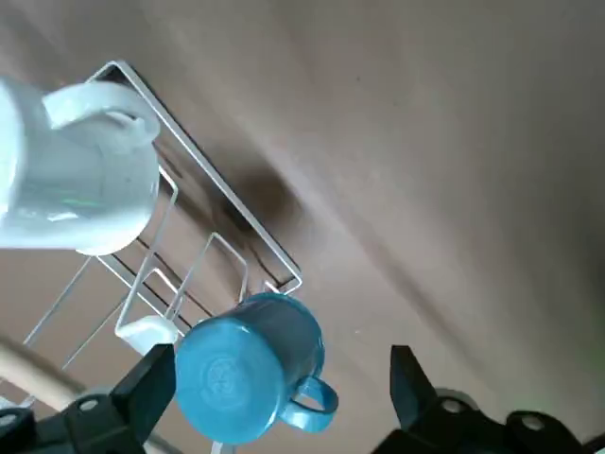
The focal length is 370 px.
sideways + vertical offset from gripper axis to the blue cup at (250, 364)
In cm, please. Reply in plain English. Answer: Shift 1.9 centimetres left and 2.0 centimetres down.
How far ahead along the tool axis is the blue cup at (250, 364) from the TCP? In cm, please. Reply in plain English. Answer: Still 2.7 centimetres.
What is the current distance between the fingertips and the white cup at (76, 165)? In cm, please. Reply in plain English. Answer: The fingertips are 11.2 centimetres from the white cup at (76, 165).
